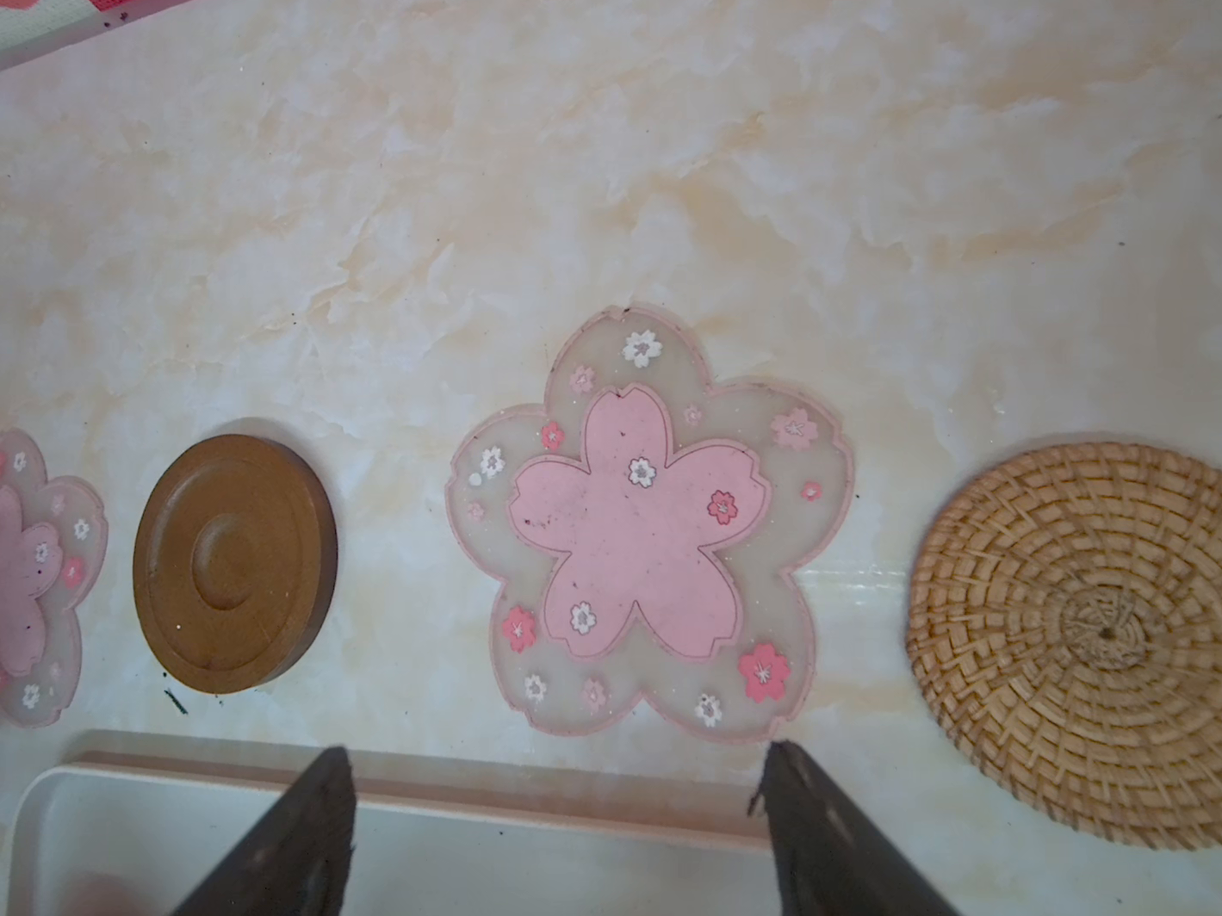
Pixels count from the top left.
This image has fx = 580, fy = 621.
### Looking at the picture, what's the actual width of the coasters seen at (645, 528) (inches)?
around 5.5 inches

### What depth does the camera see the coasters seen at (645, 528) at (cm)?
around 21.9 centimetres

